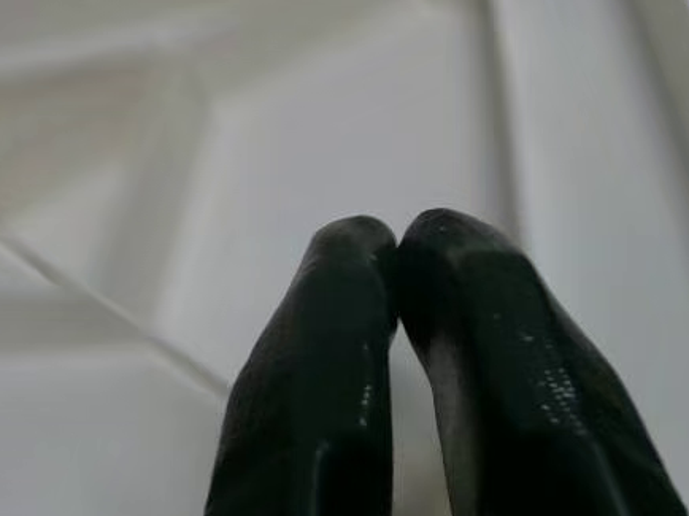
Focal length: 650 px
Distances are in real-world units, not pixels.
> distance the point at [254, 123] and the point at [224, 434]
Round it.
0.12m.
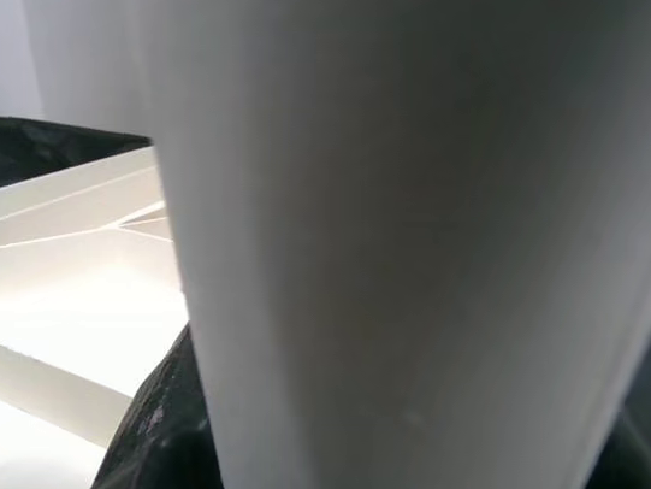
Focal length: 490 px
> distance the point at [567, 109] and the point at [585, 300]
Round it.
0.02m.
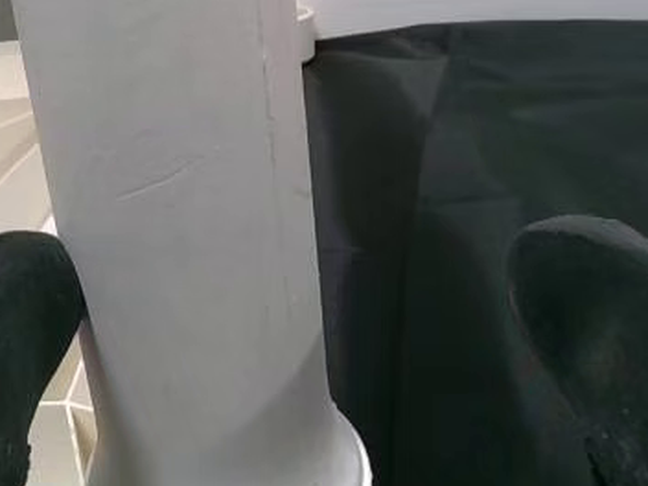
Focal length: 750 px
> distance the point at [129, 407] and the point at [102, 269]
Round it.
0.02m.
